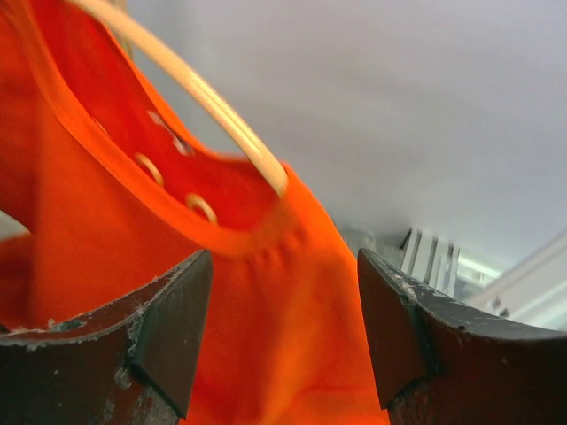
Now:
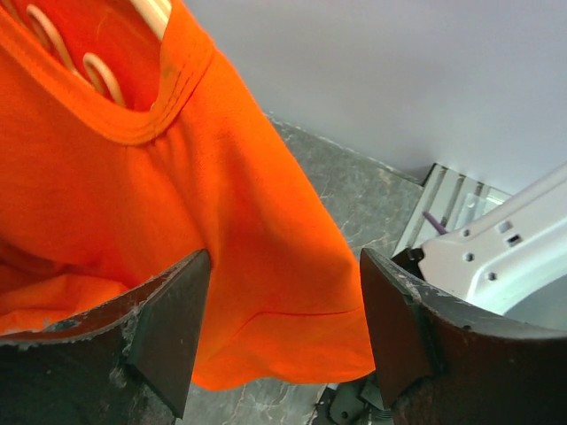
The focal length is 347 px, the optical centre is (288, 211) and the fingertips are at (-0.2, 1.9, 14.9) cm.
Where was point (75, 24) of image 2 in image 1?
[192, 178]
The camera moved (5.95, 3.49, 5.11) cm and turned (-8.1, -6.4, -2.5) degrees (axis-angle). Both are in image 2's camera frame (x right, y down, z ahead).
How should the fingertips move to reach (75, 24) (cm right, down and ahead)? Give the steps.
Same point in image 1: (192, 178)
Lens distortion: small
Without the rotation = (192, 178) rotated by (8.1, 6.4, 2.5) degrees = (233, 126)
Parallax in x = 233 - 75 = 158 px
Pixels from centre = 233 - 288 = -55 px
Depth = (focal length * move right - pixels from centre * move ahead) / parallax = (347 * 5.95 - (-55) * 5.11) / 158 = (2064.65 - (-281.05)) / 158 = 2345.7 / 158 = 14.8 cm
Right of the camera ≈ -9.2 cm
Down from the camera ≈ -8.1 cm
From the fingertips = (right, down, depth) - fingertips = (-9.2, -8.1, 14.8) - (-0.2, 1.9, 14.9) = (-9.0, -10.0, -0.1) cm
Is that point where the fingertips would close? no
